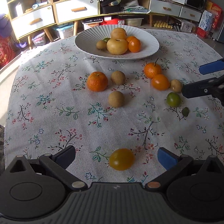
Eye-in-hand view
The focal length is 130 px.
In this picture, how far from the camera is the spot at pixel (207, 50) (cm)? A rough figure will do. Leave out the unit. 38
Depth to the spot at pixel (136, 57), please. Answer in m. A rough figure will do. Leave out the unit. 0.23
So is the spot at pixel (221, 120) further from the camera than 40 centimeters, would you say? nope
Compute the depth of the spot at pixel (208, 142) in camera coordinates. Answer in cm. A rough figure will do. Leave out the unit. 17
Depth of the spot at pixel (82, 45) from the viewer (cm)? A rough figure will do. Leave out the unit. 27
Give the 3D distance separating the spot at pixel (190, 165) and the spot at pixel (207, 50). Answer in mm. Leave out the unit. 541
